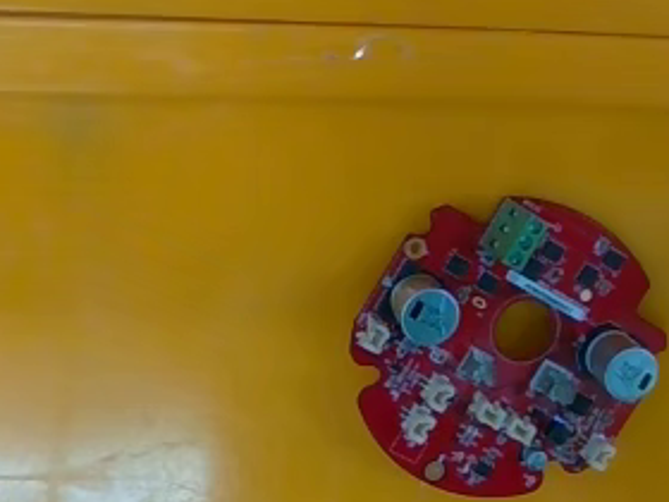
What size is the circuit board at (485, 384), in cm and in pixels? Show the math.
Physical size ≈ 9.2 cm
Endpoints: (428, 484), (583, 215)
Size in pixels = √((583 - 428)² + (484 - 215)²) = 310 px
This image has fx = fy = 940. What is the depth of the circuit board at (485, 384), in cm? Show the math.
Depth = focal length · physical size / size in pixels = 940 · 9.2 / 310 = 27.9 cm
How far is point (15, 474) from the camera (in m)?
0.287
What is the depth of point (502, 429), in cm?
27.5
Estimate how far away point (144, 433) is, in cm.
28.5
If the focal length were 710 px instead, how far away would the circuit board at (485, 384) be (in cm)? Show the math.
Depth = focal length · physical size / size in pixels = 710 · 9.2 / 310 = 21.1 cm
